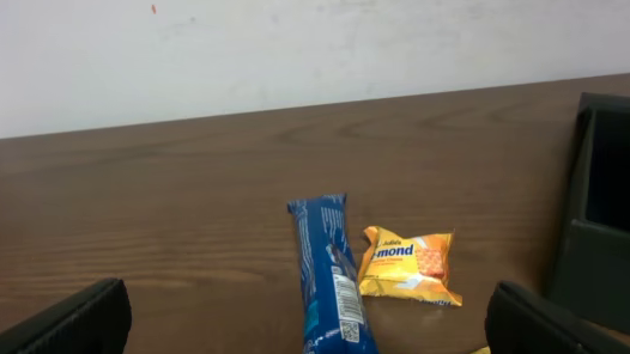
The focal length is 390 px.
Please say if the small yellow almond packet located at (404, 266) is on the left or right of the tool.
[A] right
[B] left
A
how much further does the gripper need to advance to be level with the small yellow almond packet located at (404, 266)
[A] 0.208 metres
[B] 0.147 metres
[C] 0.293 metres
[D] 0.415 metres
B
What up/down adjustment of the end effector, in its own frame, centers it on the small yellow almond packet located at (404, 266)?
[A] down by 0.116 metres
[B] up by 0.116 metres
A
